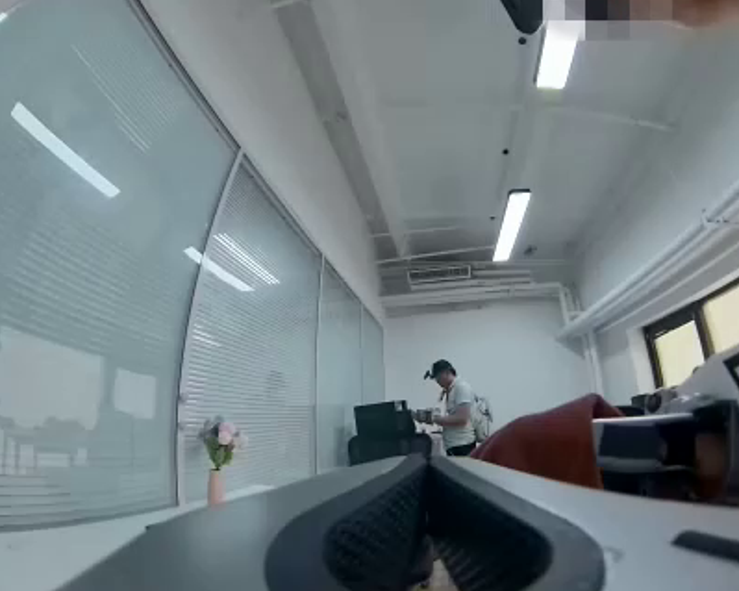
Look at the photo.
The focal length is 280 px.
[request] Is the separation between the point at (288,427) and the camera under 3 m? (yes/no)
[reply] Yes
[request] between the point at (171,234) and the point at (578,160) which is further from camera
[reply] point at (578,160)
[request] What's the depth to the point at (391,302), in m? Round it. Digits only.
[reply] 4.1
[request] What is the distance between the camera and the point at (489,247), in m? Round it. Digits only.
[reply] 3.6
